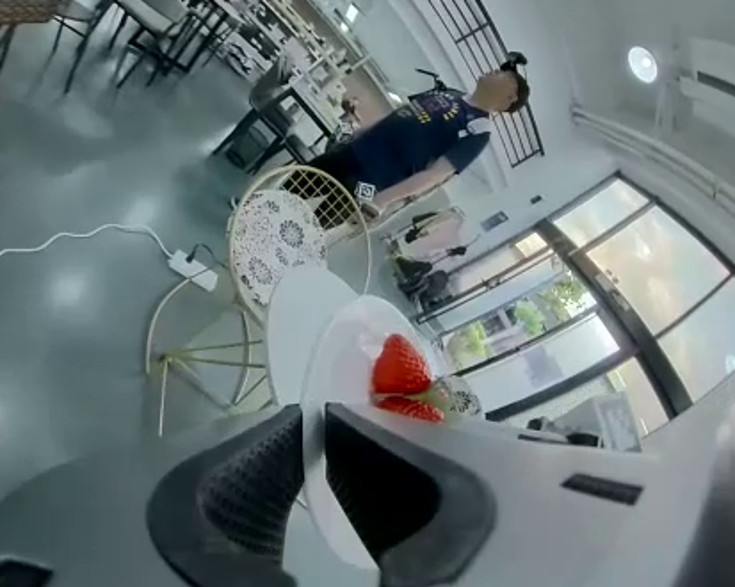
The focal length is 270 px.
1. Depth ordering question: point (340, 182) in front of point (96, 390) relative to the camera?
no
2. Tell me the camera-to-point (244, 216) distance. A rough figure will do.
about 63 centimeters
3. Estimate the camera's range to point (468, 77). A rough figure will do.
about 275 centimeters
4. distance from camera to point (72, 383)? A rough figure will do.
about 44 centimeters
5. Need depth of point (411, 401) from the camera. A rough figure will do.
about 15 centimeters
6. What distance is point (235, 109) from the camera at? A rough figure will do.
about 208 centimeters
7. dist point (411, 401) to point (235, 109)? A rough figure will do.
about 296 centimeters
